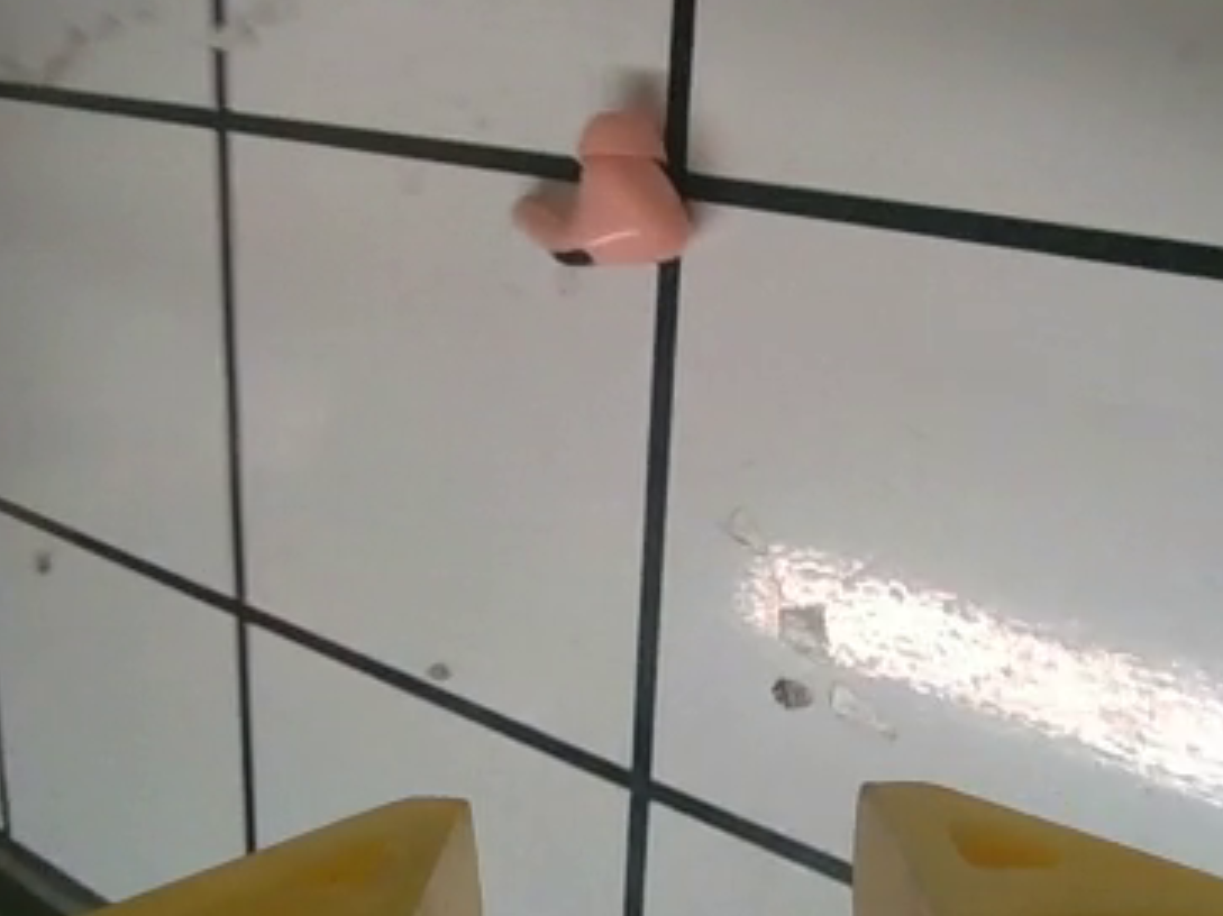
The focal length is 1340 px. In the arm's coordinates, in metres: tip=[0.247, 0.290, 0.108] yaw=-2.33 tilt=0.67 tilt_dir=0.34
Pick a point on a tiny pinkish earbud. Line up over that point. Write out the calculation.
Tiny pinkish earbud: pixel (621, 220)
Spot straight below the gripper: (1089, 525)
Offset right in the picture: about -0.061 m
Offset up in the picture: about 0.038 m
Picture right, in the arm's axes = (cos(yaw), sin(yaw)) = (cos(-2.33), sin(-2.33)) = (-0.688, -0.725)
Picture up, in the arm's axes = (-sin(yaw), cos(yaw)) = (0.725, -0.688)
Move = offset right * picture right + offset up * picture up = -0.061 * (-0.688, -0.725) + 0.038 * (0.725, -0.688) = (0.070, 0.018) m
New position = tip + move = (0.247, 0.290) + (0.070, 0.018) = (0.317, 0.308) m
Distance to move = sqrt(0.070^2 + 0.018^2) = 0.072 m
Already lined up (within 0.02 m)? 0.072 >= 0.02, so no
